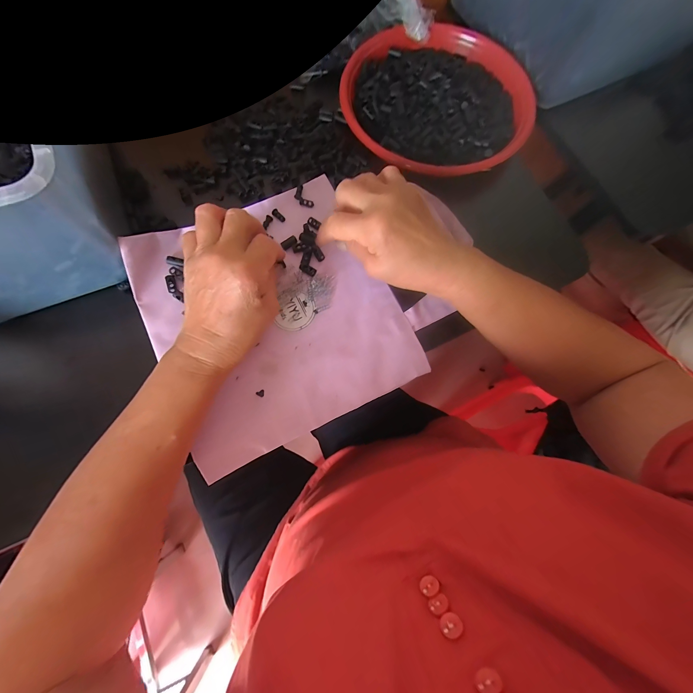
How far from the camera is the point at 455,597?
0.178m

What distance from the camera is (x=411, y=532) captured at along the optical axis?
8.46 inches

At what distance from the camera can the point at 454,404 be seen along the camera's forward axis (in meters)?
1.120

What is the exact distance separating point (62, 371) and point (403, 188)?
46.8 cm

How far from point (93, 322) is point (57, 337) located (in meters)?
0.041

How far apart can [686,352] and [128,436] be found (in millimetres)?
918

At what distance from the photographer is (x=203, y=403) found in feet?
0.751

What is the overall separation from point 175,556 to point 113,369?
2.646 feet

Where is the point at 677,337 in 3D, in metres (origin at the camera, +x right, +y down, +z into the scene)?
(0.652, -0.019, 0.576)

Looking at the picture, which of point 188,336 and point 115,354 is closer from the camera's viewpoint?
point 188,336

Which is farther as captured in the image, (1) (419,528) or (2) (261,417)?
(2) (261,417)

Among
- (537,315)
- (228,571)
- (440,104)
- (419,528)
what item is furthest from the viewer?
(228,571)

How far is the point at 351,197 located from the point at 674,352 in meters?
0.769

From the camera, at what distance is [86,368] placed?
395 mm

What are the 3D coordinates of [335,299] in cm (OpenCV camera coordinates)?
(-1.2, -5.0, 31.7)

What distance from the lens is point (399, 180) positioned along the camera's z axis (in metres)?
0.275

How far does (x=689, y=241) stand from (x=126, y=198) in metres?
1.058

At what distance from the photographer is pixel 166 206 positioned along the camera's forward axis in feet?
1.138

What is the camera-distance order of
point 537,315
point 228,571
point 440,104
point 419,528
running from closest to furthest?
point 419,528 → point 537,315 → point 440,104 → point 228,571

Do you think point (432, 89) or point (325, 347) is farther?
point (432, 89)

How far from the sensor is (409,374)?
303 millimetres

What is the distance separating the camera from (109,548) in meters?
0.186

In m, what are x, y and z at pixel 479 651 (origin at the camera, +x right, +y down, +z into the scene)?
(0.068, 0.156, 0.150)
